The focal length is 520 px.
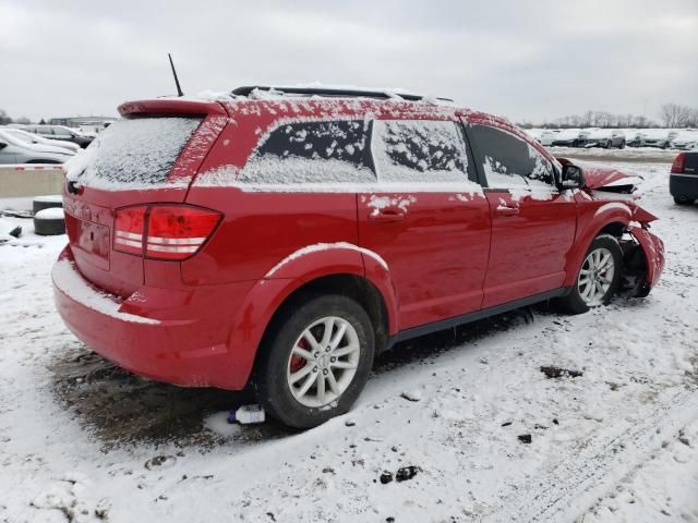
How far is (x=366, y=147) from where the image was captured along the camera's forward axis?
3008 millimetres

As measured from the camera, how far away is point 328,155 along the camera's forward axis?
284 centimetres

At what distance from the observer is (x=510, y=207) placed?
3.69 meters

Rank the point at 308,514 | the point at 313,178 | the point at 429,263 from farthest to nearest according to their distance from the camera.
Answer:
the point at 429,263
the point at 313,178
the point at 308,514

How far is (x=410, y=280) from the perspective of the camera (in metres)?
3.20

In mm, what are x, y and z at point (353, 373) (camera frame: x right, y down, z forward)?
(28, 649, 3012)

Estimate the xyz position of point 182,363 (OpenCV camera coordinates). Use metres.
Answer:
(-0.78, 0.48, 2.42)

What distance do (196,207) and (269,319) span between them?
0.67m

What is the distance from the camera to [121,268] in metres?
2.50

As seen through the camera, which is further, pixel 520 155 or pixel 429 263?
pixel 520 155

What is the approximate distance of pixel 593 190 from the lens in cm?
457

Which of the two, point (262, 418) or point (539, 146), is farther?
point (539, 146)

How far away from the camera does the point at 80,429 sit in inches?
111

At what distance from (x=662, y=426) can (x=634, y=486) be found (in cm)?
67

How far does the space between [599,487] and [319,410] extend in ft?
4.70

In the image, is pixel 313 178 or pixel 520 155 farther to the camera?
pixel 520 155

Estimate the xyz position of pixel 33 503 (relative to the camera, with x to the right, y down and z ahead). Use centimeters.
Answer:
(-137, 105, 225)

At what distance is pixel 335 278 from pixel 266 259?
1.74ft

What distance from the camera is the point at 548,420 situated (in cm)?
300

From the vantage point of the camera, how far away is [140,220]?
2.37m

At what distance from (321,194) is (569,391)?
2.06 metres

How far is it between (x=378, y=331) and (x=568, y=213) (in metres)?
2.09

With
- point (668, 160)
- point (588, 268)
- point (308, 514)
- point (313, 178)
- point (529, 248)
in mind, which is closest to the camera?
point (308, 514)
